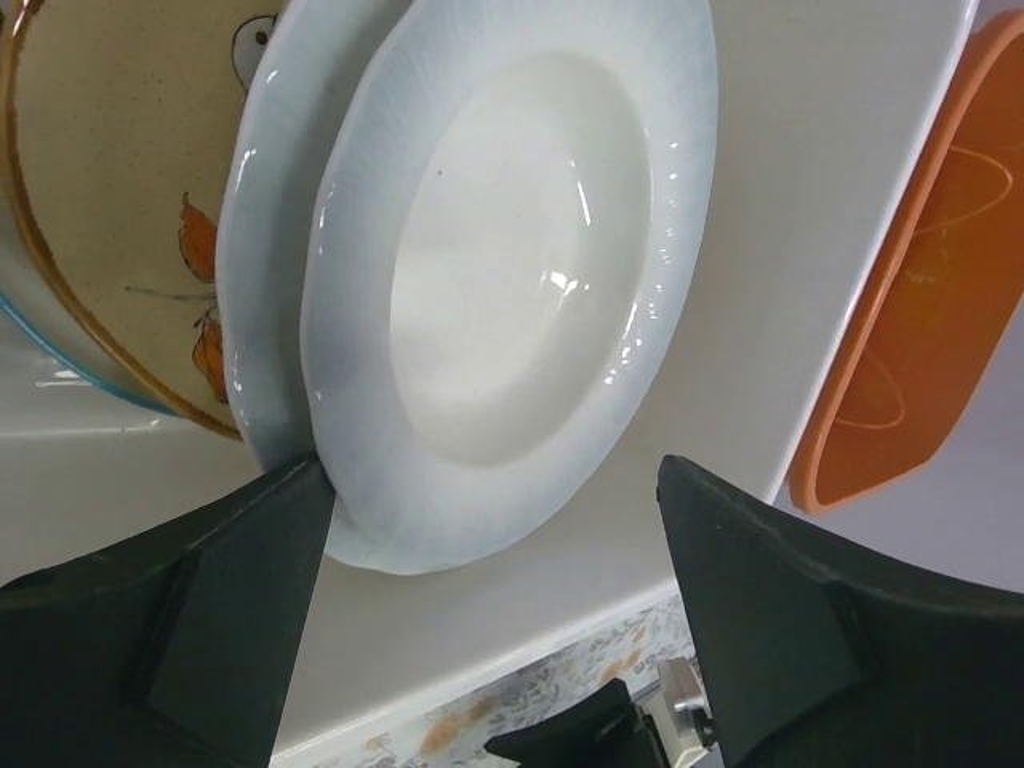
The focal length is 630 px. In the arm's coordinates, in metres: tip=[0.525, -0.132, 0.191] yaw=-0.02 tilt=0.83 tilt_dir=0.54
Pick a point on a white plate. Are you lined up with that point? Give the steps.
White plate: at (517, 184)
Going straight down, the gripper lands at: (417, 418)
Gap right in the picture ≈ 0.056 m
Gap up in the picture ≈ 0.052 m
Picture right, in the arm's axes = (cos(yaw), sin(yaw)) = (cos(-0.02), sin(-0.02)) = (1.000, -0.020)
Picture up, in the arm's axes = (-sin(yaw), cos(yaw)) = (0.020, 1.000)
Move = gap right * picture right + gap up * picture up = 0.056 * (1.000, -0.020) + 0.052 * (0.020, 1.000) = (0.057, 0.051) m
New position = tip + move = (0.525, -0.132) + (0.057, 0.051) = (0.582, -0.081) m
Distance to move = sqrt(0.057^2 + 0.051^2) = 0.076 m
Lined up (within 0.02 m)? 0.076 >= 0.02, so no
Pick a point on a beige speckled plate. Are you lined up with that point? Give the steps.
Beige speckled plate: at (122, 88)
Going straight down, the gripper lands at: (417, 418)
Gap right in the picture ≈ -0.034 m
Gap up in the picture ≈ 0.080 m
Picture right, in the arm's axes = (cos(yaw), sin(yaw)) = (cos(-0.02), sin(-0.02)) = (1.000, -0.020)
Picture up, in the arm's axes = (-sin(yaw), cos(yaw)) = (0.020, 1.000)
Move = gap right * picture right + gap up * picture up = -0.034 * (1.000, -0.020) + 0.080 * (0.020, 1.000) = (-0.032, 0.081) m
New position = tip + move = (0.525, -0.132) + (-0.032, 0.081) = (0.493, -0.051) m
Distance to move = sqrt((-0.032)^2 + 0.081^2) = 0.087 m
Lined up (within 0.02 m)? 0.087 >= 0.02, so no
